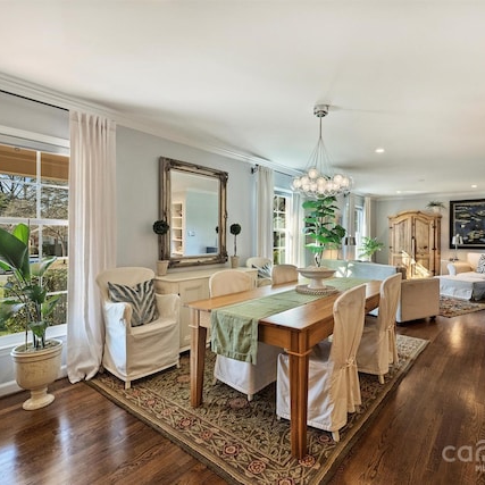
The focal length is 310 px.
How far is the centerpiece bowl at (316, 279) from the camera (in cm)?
267.8
